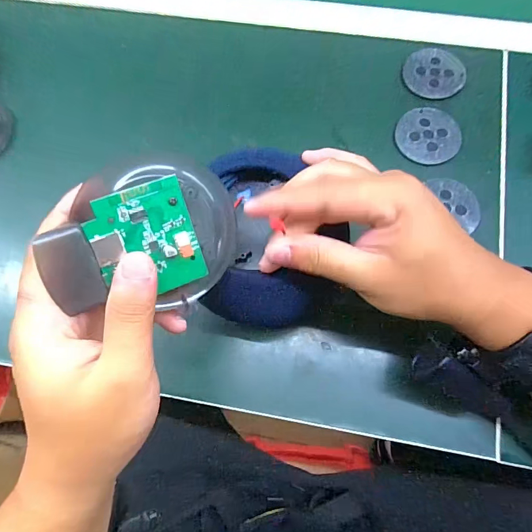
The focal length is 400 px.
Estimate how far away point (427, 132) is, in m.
0.383
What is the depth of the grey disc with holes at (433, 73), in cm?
40.5
